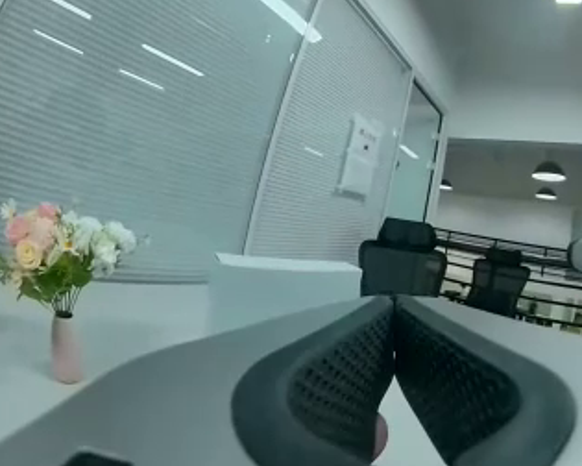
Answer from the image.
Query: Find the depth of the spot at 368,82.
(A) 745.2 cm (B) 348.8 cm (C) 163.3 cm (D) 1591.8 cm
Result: (C) 163.3 cm
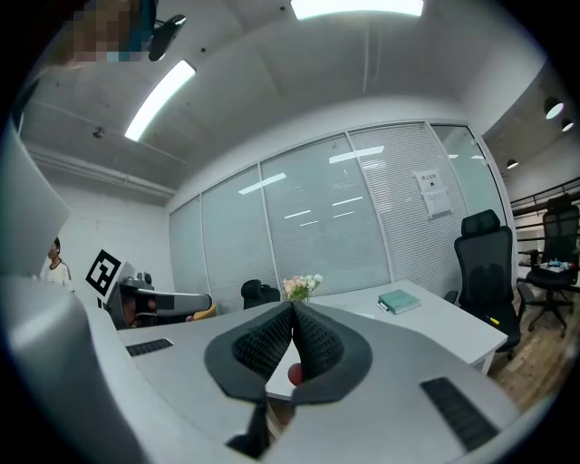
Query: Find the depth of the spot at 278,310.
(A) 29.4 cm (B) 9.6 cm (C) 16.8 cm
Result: (B) 9.6 cm
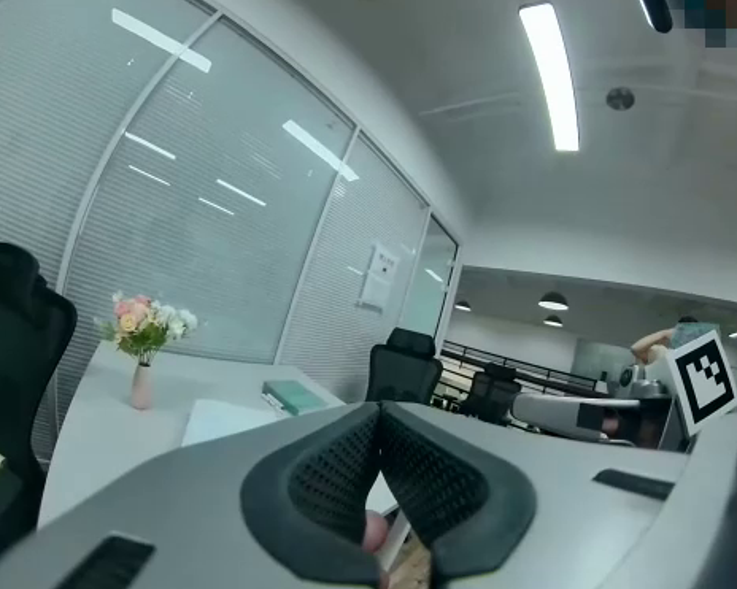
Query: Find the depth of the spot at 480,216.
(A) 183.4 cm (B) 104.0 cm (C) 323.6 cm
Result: (C) 323.6 cm
